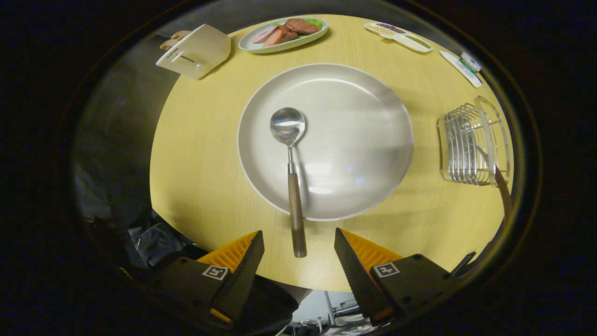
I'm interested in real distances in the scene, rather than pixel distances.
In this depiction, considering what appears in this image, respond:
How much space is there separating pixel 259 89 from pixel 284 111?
0.181ft

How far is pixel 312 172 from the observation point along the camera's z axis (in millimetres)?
185

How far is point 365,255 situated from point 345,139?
0.475 feet

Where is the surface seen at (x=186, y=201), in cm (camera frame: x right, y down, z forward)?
(-24.4, 6.6, 25.3)

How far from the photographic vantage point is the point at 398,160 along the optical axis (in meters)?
0.146

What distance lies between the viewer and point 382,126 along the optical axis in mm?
162

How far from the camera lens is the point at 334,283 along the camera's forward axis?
0.176 metres

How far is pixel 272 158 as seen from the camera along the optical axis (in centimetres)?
19.7

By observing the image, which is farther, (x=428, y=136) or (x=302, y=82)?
(x=302, y=82)

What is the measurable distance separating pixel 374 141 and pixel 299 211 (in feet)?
0.417

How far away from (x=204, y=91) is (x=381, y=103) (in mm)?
364

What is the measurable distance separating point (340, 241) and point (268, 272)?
17.3 centimetres

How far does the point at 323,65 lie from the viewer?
154 millimetres

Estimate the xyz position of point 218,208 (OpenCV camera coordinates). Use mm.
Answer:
(-141, 68, 228)

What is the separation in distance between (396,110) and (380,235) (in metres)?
0.180

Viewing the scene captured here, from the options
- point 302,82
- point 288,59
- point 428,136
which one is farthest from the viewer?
point 288,59

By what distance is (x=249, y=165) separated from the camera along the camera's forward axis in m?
0.185

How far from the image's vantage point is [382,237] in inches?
6.43

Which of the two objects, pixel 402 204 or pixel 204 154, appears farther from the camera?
pixel 204 154

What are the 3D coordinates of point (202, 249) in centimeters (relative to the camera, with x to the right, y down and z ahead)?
(-22.3, 19.4, 24.9)

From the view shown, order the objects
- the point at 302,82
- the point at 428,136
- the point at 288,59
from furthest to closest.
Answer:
the point at 288,59
the point at 302,82
the point at 428,136

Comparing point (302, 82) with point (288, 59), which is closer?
point (302, 82)

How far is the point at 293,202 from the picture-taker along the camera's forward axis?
15.5 centimetres
